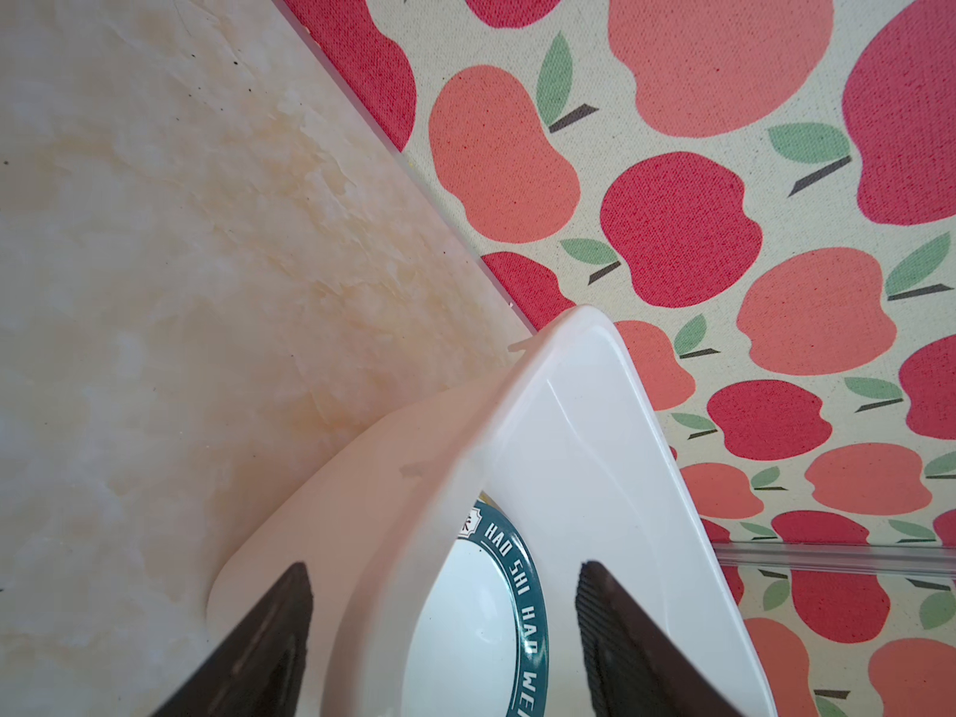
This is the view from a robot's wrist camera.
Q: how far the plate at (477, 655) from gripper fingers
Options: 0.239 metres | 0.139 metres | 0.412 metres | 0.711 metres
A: 0.239 metres
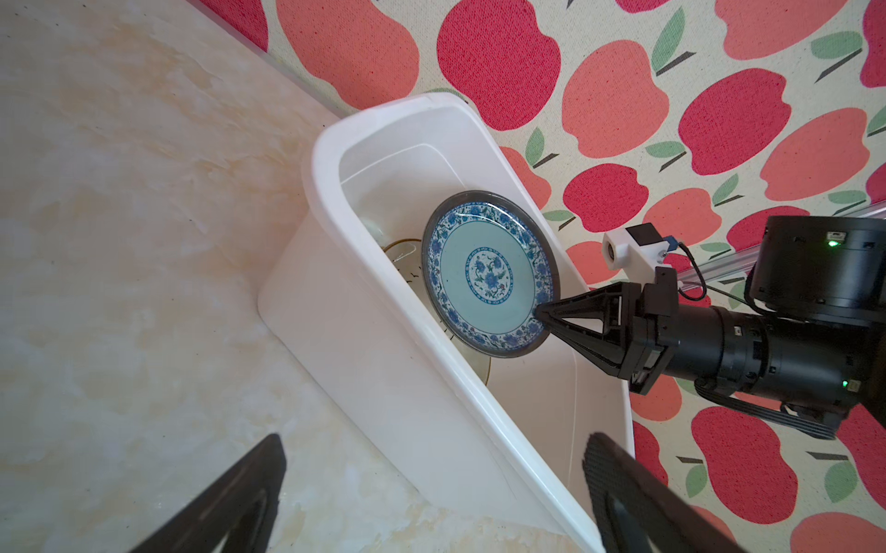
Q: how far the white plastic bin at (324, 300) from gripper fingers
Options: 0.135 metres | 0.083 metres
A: 0.135 metres
